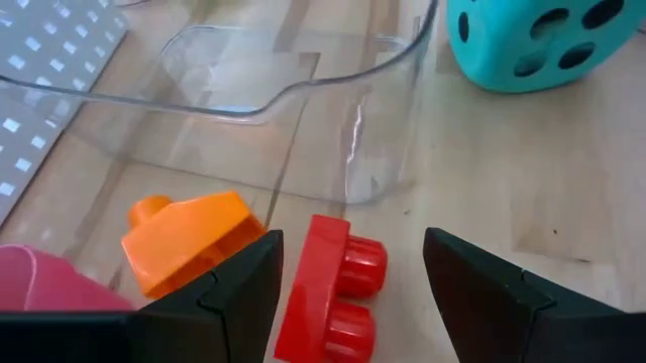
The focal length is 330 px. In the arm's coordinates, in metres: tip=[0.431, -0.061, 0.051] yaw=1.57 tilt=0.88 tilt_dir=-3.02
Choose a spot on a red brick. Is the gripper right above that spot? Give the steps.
Red brick: pixel (328, 287)
Spot straight below the gripper: (363, 274)
Offset right in the picture ≈ -0.014 m
Offset up in the picture ≈ -0.007 m
Picture right, in the arm's axes = (cos(yaw), sin(yaw)) = (cos(1.57), sin(1.57)) = (0.001, 1.000)
Picture up, in the arm's axes = (-sin(yaw), cos(yaw)) = (-1.000, 0.001)
Move = offset right * picture right + offset up * picture up = -0.014 * (0.001, 1.000) + (-0.007) * (-1.000, 0.001) = (0.007, -0.014) m
New position = tip + move = (0.431, -0.061) + (0.007, -0.014) = (0.438, -0.075) m
Length of the move = sqrt(0.007^2 + (-0.014)^2) = 0.016 m
Lined up (within 0.02 m)? 0.016 < 0.02, so yes
